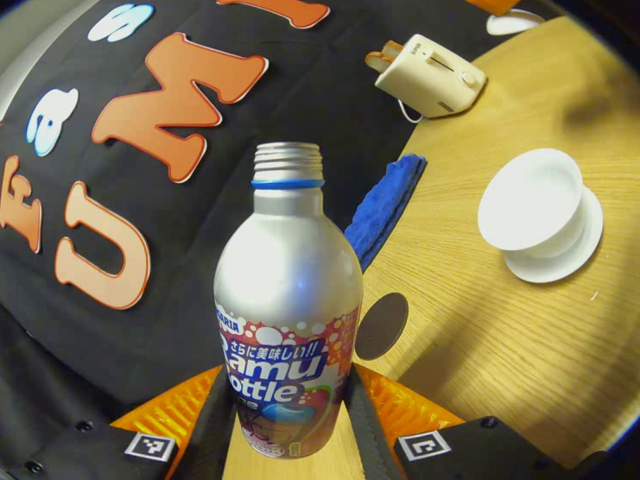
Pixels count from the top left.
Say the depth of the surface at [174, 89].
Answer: 43.8 cm
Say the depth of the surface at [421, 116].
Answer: 58.4 cm
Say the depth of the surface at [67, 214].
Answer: 45.7 cm
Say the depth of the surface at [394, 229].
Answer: 41.3 cm
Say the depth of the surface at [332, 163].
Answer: 53.8 cm
